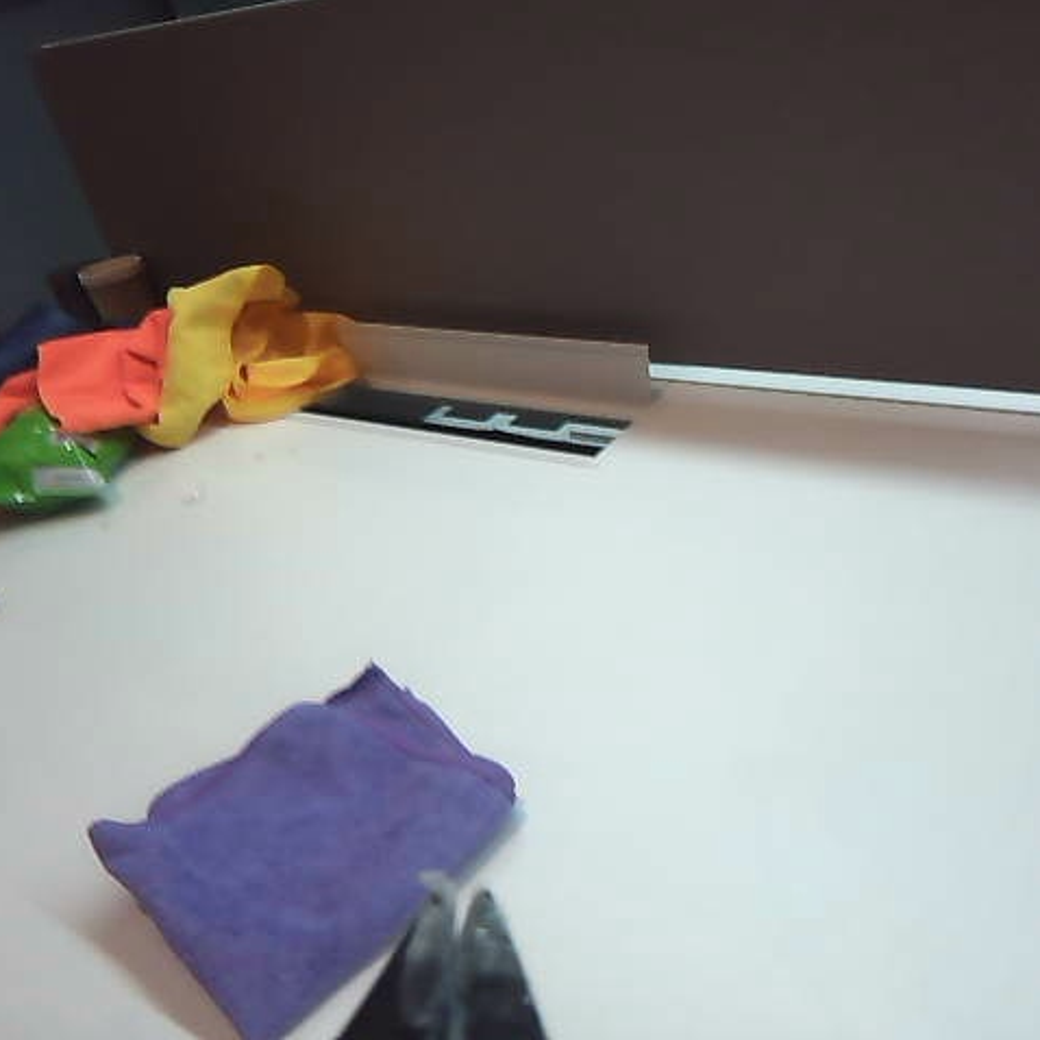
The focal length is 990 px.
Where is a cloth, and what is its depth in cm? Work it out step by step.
Pixel: (310, 840)
Edge pixels: (170, 945), (444, 724)
Size in the image = √((444 − 170)² + (945 − 724)²) = 352 px
True size ≈ 16.6 cm
Depth = focal length × true size / size in the image = 990 × 16.6 / 352 = 46.7 cm
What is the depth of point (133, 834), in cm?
46.3
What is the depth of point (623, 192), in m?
0.76
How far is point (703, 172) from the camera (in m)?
0.71
